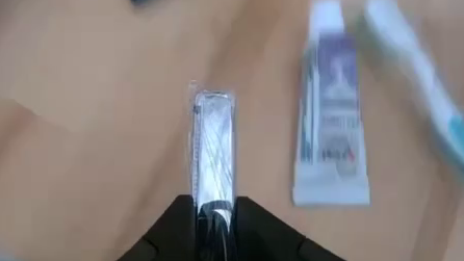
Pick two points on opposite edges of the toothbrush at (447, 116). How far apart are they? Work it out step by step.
Actual size ≈ 1.5 cm
Edges: (433, 125), (459, 109)
Apparent size = √((459 − 433)² + (125 − 109)²) = 31 px
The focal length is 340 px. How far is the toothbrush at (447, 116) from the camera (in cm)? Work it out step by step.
Distance = focal length × actual size / apparent size = 340 × 1.5 / 31 = 16.5 cm
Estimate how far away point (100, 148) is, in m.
0.169
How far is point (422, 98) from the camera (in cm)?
16.4
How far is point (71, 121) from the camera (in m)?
0.173
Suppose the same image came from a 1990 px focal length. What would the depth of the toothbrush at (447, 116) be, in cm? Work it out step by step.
Distance = focal length × actual size / apparent size = 1990 × 1.5 / 31 = 96.3 cm
